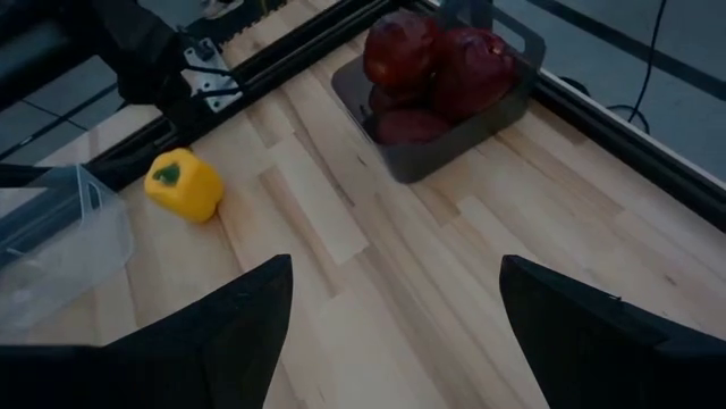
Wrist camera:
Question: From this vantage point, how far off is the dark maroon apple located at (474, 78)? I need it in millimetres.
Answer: It's roughly 338 mm from the lens.

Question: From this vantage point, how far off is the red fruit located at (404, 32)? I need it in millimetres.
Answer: It's roughly 348 mm from the lens.

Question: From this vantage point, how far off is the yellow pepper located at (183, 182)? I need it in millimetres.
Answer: It's roughly 412 mm from the lens.

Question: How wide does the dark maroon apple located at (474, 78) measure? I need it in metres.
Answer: I'd put it at 0.076 m.

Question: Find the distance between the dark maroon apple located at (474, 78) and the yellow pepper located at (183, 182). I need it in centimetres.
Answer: 32.6 cm or so.

